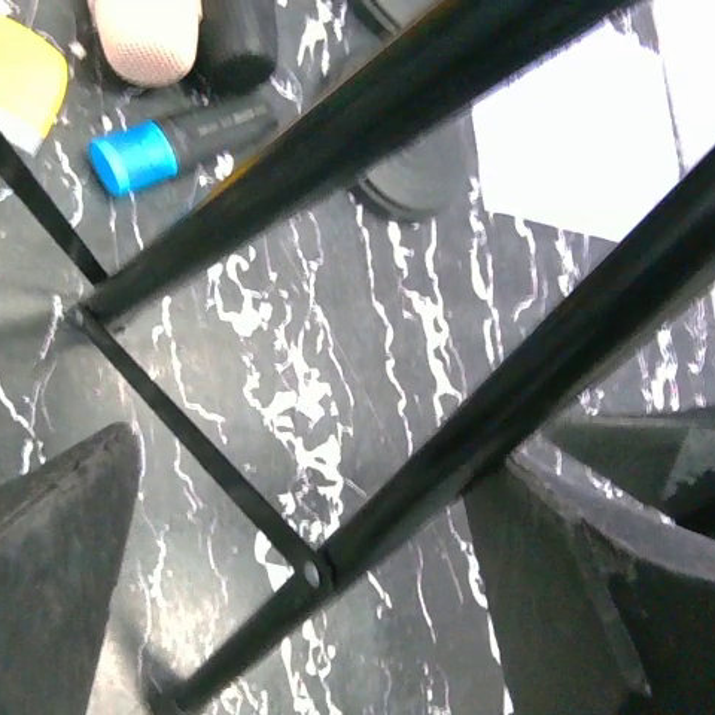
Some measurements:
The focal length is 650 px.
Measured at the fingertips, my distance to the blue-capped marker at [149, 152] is 0.194 m.
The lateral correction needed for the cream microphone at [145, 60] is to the left.
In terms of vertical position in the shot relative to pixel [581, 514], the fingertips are further up.
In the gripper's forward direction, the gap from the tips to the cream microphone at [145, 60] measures 0.206 m.
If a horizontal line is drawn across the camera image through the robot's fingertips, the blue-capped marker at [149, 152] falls above it.
